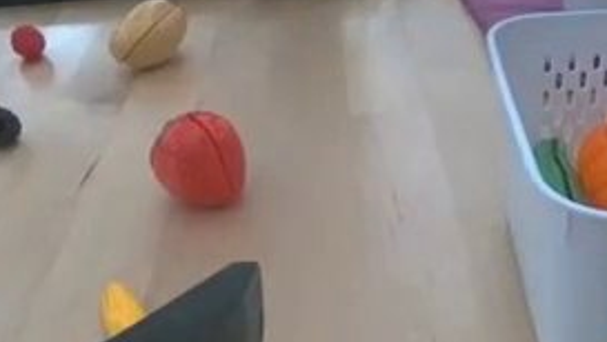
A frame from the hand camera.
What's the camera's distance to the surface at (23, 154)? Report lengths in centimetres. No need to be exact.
around 44 centimetres
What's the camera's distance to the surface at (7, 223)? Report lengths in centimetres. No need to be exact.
around 38 centimetres
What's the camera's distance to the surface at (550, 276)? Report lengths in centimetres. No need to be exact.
around 22 centimetres
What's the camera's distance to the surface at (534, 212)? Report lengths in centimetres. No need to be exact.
around 22 centimetres
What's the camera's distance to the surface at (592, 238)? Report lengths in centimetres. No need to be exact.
around 20 centimetres
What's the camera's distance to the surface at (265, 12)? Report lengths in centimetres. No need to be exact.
around 60 centimetres
